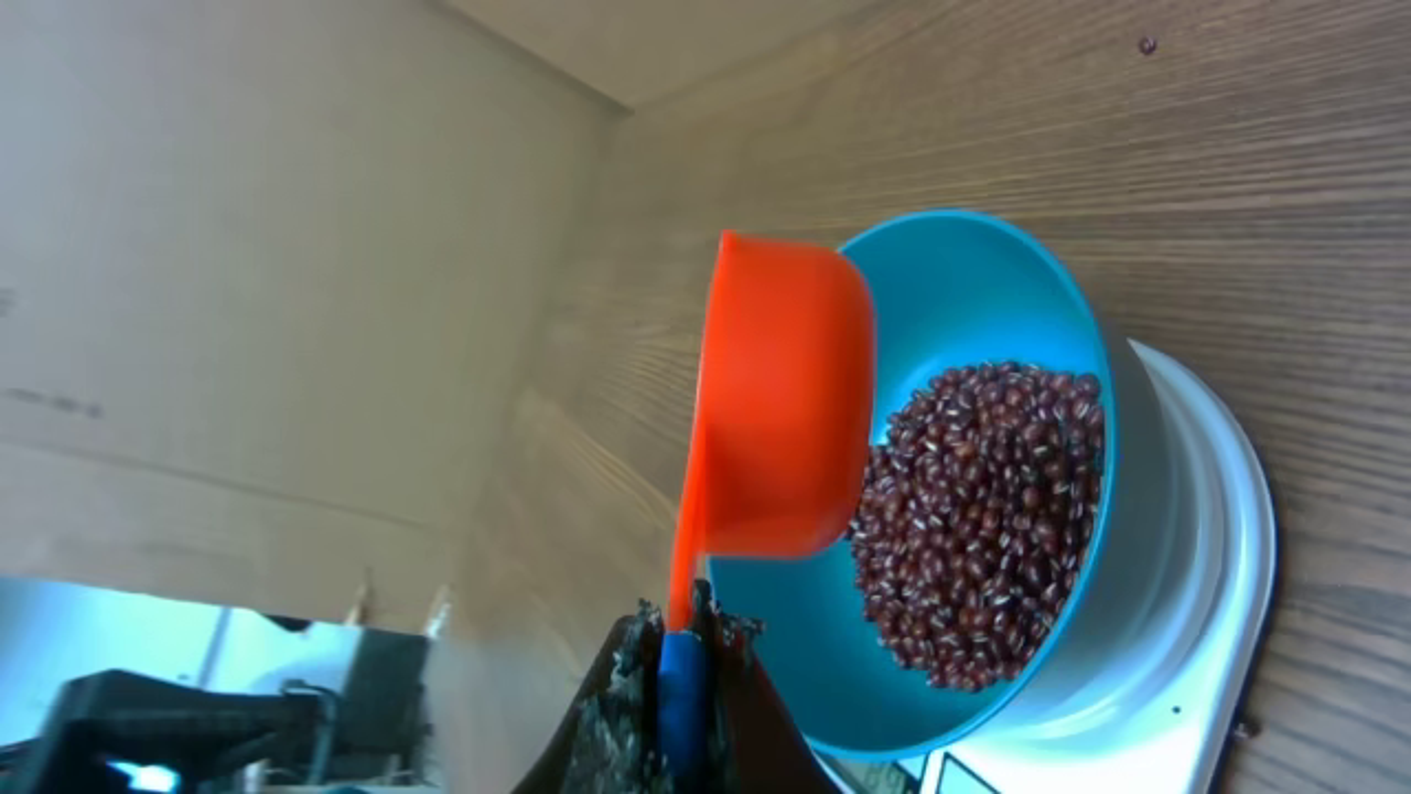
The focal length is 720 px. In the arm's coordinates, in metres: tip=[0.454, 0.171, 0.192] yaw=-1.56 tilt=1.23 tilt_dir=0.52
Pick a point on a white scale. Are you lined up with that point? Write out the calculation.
White scale: at (1143, 739)
Spot straight below the gripper: (1293, 747)
Error right in the image ≈ -0.029 m
Error up in the image ≈ 0.002 m
Image right, in the arm's axes = (cos(yaw), sin(yaw)) = (cos(-1.56), sin(-1.56)) = (0.011, -1.000)
Image up, in the arm's axes = (-sin(yaw), cos(yaw)) = (1.000, 0.011)
Move = error right × image right + error up × image up = -0.029 × (0.011, -1.000) + 0.002 × (1.000, 0.011) = (0.002, 0.029) m
Target = tip + move = (0.454, 0.171) + (0.002, 0.029) = (0.456, 0.200) m
Distance to move = √(0.002² + 0.029²) = 0.029 m
Lined up (within 0.02 m)? 0.029 ≥ 0.02, so no
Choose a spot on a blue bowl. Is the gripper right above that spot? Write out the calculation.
Blue bowl: at (977, 296)
Spot straight below the gripper: (1293, 747)
Error right in the image ≈ -0.024 m
Error up in the image ≈ 0.142 m
Image right, in the arm's axes = (cos(yaw), sin(yaw)) = (cos(-1.56), sin(-1.56)) = (0.011, -1.000)
Image up, in the arm's axes = (-sin(yaw), cos(yaw)) = (1.000, 0.011)
Move = error right × image right + error up × image up = -0.024 × (0.011, -1.000) + 0.142 × (1.000, 0.011) = (0.142, 0.026) m
Target = tip + move = (0.454, 0.171) + (0.142, 0.026) = (0.596, 0.197) m
Distance to move = √(0.142² + 0.026²) = 0.144 m
Lined up (within 0.02 m)? 0.144 ≥ 0.02, so no
